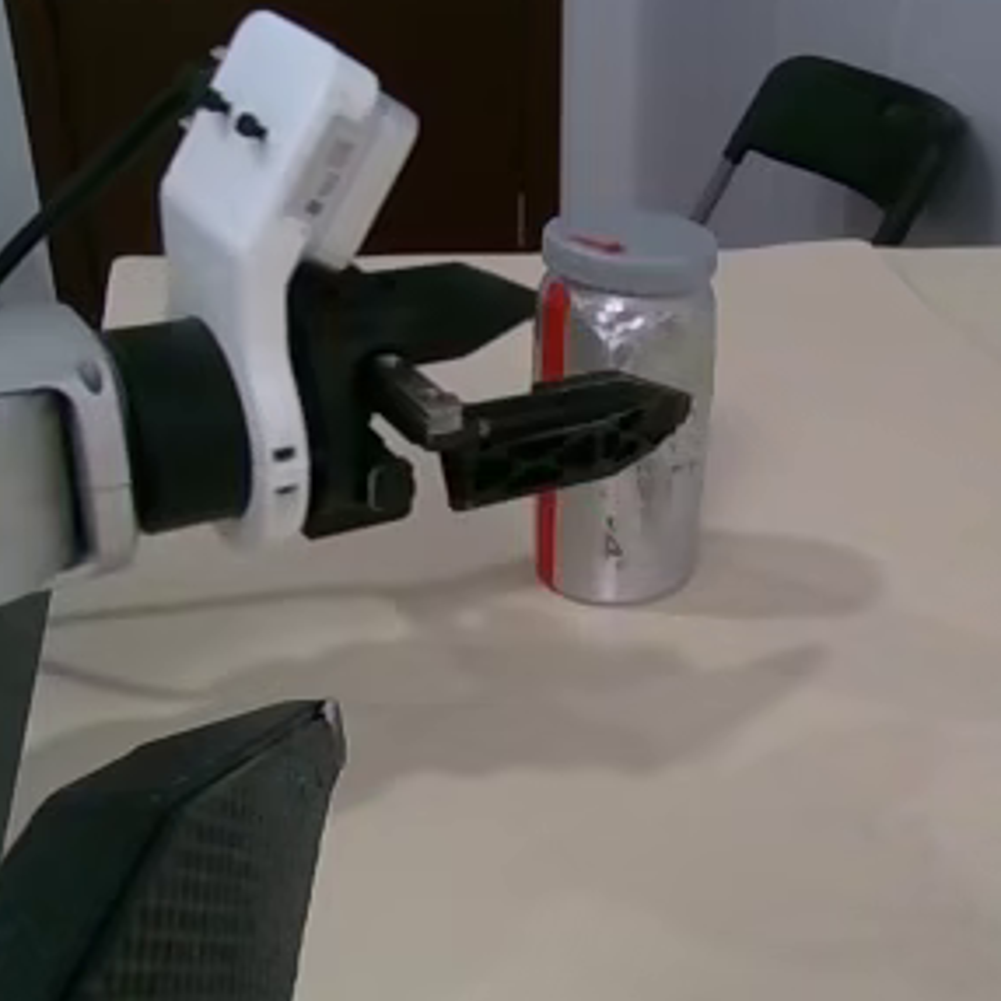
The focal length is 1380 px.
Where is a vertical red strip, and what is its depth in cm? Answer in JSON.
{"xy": [558, 295], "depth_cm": 38.6}
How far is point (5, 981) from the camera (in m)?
0.062
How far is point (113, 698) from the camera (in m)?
0.378
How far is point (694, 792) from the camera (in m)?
0.366
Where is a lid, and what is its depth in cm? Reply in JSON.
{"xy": [649, 253], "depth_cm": 38.4}
